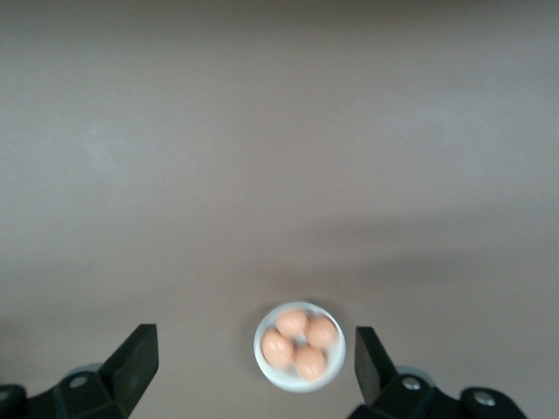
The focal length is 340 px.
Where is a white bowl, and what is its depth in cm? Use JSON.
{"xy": [288, 380], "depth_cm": 45.4}
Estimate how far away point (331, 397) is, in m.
0.505
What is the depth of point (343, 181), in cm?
47.3
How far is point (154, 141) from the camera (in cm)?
45.1
